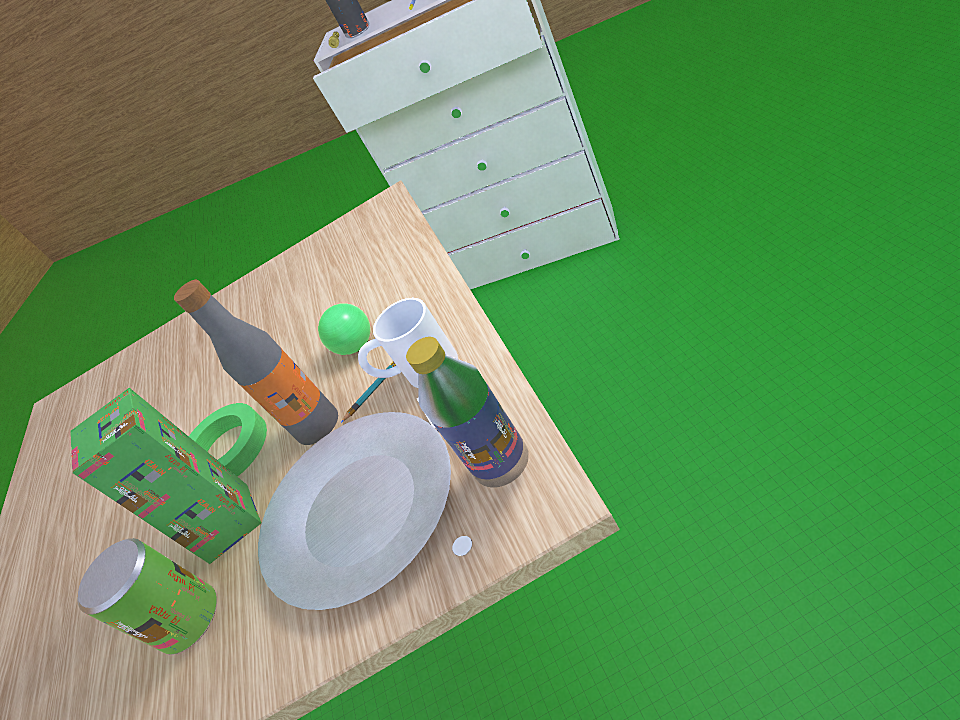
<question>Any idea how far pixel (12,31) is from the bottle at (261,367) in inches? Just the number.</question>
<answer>136.7</answer>
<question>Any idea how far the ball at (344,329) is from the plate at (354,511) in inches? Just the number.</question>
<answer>9.7</answer>
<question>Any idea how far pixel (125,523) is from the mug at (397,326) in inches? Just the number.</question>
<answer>17.1</answer>
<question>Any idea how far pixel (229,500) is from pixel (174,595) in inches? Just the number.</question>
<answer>4.2</answer>
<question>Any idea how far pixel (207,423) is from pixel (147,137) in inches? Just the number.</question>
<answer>127.0</answer>
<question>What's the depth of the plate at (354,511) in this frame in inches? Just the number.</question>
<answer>27.2</answer>
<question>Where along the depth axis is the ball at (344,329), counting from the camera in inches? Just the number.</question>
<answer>32.9</answer>
